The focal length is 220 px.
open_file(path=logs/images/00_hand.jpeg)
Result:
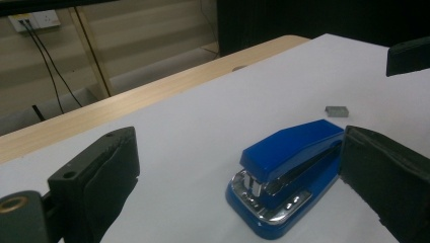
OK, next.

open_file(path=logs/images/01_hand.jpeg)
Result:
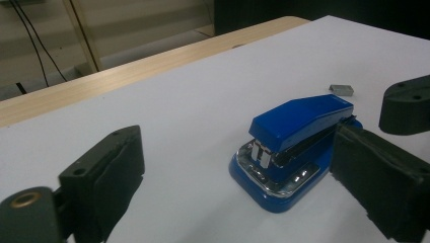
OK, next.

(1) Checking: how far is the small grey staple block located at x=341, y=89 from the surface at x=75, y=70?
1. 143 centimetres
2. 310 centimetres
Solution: 1.
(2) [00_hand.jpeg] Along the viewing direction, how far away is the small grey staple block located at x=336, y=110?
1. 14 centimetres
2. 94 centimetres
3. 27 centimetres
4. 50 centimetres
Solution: 3.
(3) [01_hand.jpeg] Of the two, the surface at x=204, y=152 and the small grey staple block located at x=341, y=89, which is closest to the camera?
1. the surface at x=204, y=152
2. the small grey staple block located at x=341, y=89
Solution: 1.
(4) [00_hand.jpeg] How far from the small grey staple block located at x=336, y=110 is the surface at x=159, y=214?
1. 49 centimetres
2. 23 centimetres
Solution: 2.
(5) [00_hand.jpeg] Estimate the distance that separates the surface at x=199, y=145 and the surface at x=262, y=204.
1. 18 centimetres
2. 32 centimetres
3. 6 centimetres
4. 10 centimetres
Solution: 4.
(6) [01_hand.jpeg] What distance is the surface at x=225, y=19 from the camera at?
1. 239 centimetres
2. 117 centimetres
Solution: 2.
